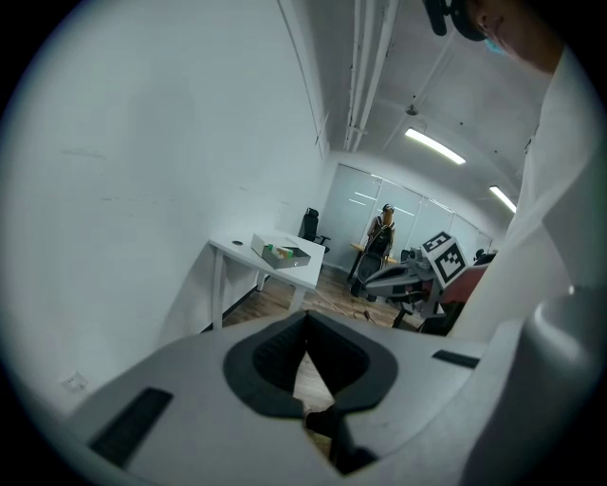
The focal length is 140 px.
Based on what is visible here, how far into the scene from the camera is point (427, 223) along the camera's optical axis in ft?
8.74

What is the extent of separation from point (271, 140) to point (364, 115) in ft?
5.12

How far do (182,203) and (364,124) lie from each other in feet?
7.91

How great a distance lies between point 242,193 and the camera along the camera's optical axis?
0.80 metres

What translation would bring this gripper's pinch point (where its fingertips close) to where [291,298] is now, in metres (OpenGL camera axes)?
(-0.156, -0.600, -1.518)

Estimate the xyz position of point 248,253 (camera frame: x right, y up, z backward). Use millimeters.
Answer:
(-268, -51, -668)

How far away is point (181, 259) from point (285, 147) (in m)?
1.11

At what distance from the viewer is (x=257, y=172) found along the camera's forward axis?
860 mm

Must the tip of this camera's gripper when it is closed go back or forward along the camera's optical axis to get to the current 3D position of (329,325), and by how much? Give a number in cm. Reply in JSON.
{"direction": "back", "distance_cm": 2.5}

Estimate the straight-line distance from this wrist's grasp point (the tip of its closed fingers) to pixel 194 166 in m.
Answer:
0.65

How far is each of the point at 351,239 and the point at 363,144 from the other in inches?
83.89

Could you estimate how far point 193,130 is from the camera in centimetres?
35.7

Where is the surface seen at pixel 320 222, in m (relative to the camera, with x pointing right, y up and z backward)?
(0.357, 0.468, -3.175)

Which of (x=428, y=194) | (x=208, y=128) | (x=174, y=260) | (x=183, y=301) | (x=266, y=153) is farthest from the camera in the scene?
(x=428, y=194)

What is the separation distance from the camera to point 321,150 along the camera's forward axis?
2.11 m

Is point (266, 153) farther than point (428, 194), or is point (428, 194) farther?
point (428, 194)

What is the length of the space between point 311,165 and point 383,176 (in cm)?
178.6

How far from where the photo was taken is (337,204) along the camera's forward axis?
303.0 centimetres

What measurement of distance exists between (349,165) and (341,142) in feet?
1.77

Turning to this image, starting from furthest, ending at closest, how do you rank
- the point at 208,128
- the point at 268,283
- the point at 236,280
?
the point at 268,283
the point at 236,280
the point at 208,128

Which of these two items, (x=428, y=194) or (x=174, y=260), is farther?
(x=428, y=194)

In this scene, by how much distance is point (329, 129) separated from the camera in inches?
82.86

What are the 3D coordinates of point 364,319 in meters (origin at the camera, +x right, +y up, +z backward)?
(0.765, -0.964, -1.611)

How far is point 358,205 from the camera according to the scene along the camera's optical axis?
293.6 centimetres

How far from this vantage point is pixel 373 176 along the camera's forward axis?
274.6 centimetres

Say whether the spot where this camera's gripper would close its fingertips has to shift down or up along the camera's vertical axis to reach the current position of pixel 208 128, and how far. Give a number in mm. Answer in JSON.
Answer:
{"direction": "up", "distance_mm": 505}

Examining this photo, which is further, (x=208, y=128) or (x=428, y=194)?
(x=428, y=194)
